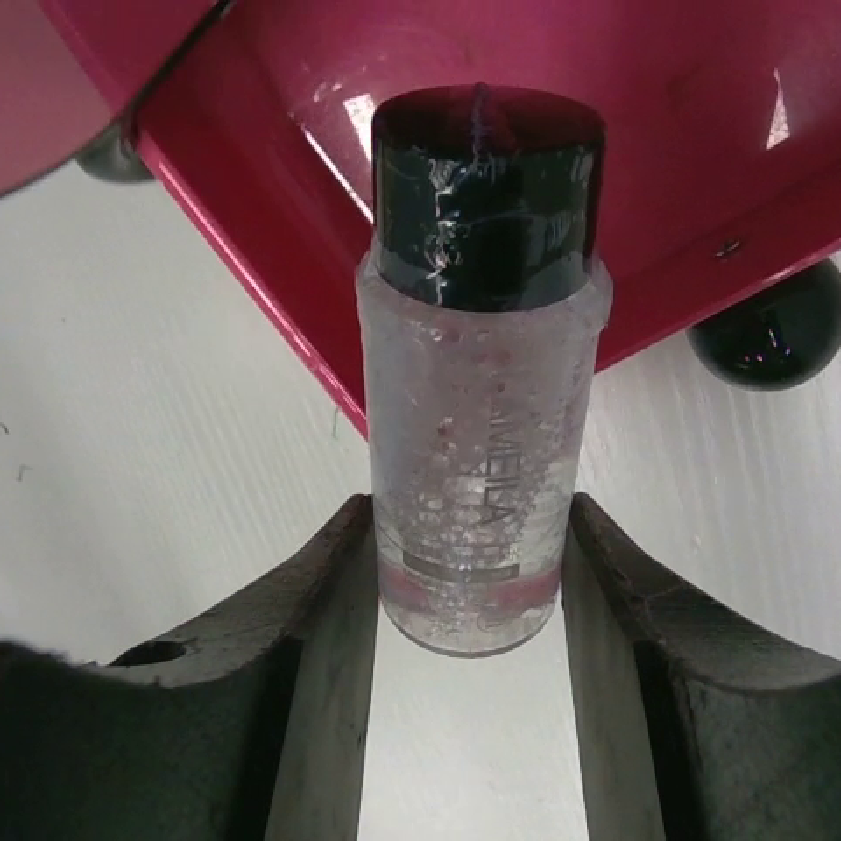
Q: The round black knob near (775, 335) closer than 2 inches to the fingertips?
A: No
